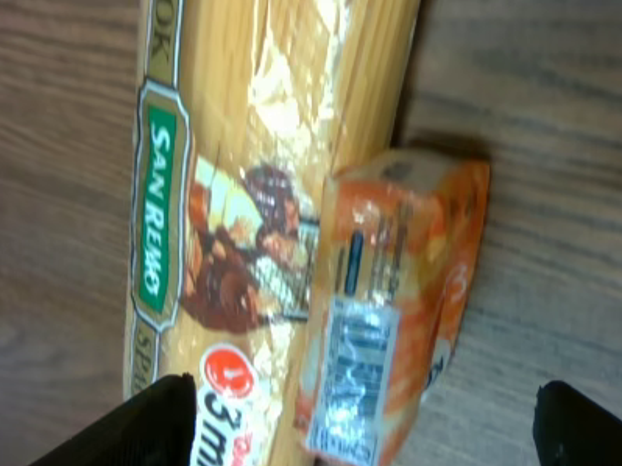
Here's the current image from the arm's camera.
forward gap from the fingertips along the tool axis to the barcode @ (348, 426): 1.5 centimetres
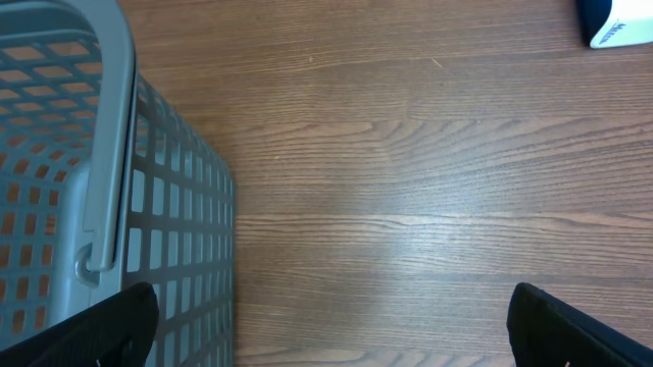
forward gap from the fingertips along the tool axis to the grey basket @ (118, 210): 6.9 centimetres
